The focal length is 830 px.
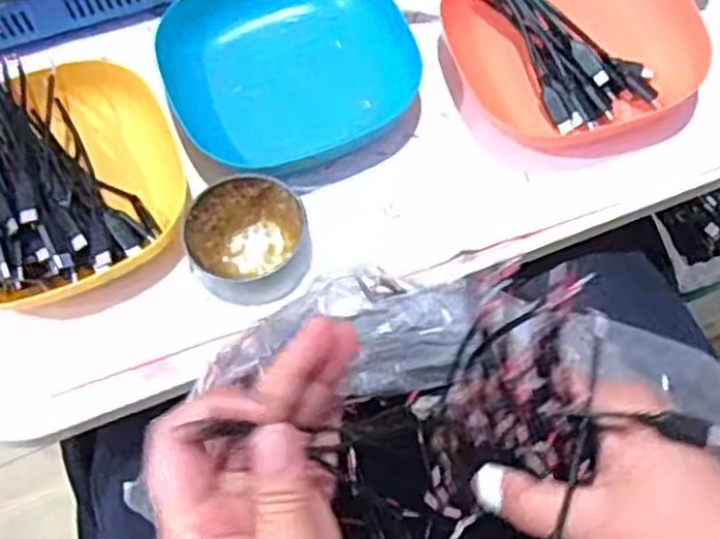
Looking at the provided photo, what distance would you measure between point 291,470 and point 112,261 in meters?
0.18

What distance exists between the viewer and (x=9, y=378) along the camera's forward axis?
1.436 feet

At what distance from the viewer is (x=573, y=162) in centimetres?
46.1

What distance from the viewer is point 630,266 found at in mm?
479

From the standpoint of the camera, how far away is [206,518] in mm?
282

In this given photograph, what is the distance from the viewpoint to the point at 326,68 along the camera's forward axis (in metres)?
0.49

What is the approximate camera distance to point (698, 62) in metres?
0.47

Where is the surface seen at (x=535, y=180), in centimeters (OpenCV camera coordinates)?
(9.8, -5.0, 46.1)

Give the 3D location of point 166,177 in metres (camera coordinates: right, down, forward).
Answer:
(-0.108, -0.052, 0.480)

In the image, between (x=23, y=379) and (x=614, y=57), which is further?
(x=614, y=57)

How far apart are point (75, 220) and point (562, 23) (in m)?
0.29

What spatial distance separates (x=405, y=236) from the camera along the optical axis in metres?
0.45

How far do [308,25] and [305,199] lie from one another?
113mm

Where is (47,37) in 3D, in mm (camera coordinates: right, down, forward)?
(-184, -136, 510)

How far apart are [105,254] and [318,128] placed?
0.14m

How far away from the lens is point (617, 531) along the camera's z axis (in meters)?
0.32

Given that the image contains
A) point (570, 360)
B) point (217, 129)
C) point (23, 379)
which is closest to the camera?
point (570, 360)

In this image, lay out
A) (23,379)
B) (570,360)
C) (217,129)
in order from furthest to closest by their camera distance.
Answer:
(217,129) → (23,379) → (570,360)

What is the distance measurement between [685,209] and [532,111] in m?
0.47

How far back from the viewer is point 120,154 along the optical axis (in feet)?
1.60

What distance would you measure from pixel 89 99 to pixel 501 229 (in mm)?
253

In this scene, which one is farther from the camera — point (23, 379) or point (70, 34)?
point (70, 34)
